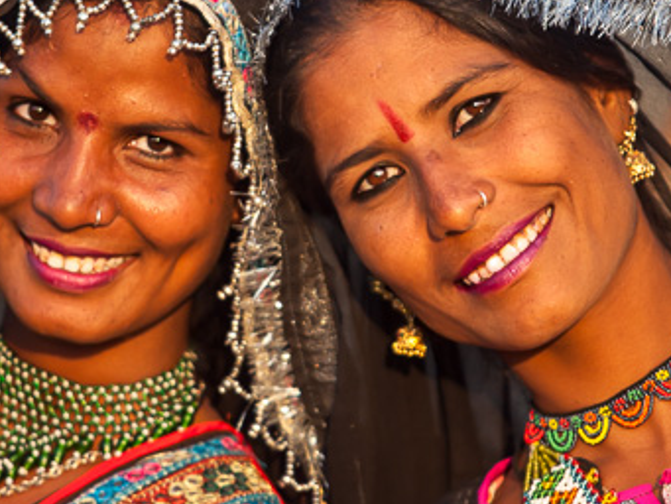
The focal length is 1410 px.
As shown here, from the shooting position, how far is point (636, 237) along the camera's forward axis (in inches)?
110

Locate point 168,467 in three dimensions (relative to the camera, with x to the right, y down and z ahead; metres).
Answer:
(-0.36, 0.46, 3.07)

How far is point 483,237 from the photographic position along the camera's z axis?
8.49 feet

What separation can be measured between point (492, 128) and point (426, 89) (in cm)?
15

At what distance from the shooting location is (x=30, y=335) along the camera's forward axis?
3255 mm

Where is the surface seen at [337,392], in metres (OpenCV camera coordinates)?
(0.00, 0.32, 3.22)

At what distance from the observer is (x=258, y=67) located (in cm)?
295

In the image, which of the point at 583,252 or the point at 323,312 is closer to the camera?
the point at 583,252

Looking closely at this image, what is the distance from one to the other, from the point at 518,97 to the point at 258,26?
64cm

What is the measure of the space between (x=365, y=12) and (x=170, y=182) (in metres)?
0.54

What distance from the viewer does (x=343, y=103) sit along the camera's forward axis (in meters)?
2.73

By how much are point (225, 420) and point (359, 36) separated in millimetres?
1067

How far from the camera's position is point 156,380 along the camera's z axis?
10.6ft

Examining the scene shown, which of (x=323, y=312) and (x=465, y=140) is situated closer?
(x=465, y=140)

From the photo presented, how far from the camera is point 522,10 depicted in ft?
8.52

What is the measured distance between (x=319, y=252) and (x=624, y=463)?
88 cm

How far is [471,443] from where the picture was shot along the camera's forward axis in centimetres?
334

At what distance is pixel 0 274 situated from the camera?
9.94ft

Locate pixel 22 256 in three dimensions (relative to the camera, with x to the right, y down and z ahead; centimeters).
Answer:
(-66, 1, 299)

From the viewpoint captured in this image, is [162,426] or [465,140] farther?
[162,426]

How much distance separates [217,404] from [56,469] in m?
0.43
